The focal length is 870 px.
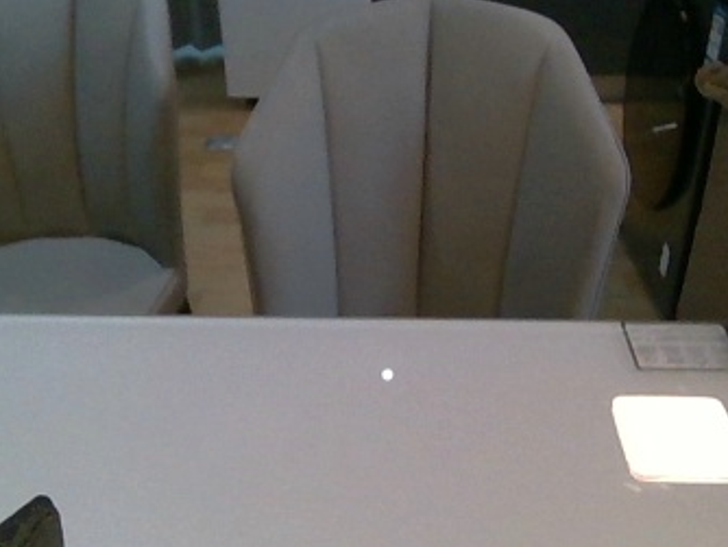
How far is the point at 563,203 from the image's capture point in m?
1.03

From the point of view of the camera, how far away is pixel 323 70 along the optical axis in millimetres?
1034

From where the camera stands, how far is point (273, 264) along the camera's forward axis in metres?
1.05

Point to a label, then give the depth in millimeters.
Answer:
(700, 349), 773 millimeters

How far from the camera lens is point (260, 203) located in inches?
40.21

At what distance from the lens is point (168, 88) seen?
1323 mm

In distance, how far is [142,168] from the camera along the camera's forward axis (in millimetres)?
1374

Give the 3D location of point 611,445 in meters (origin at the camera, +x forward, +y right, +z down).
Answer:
(0.662, 0.190, 0.133)

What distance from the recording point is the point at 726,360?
758 millimetres

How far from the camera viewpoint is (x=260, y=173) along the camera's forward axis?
3.322 feet
